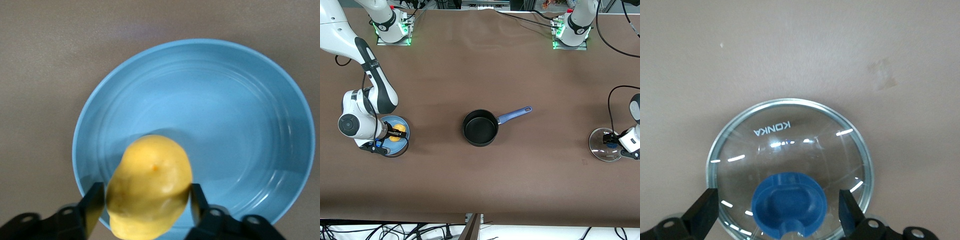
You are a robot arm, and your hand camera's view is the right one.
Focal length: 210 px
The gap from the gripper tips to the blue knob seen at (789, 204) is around 1.2 cm.
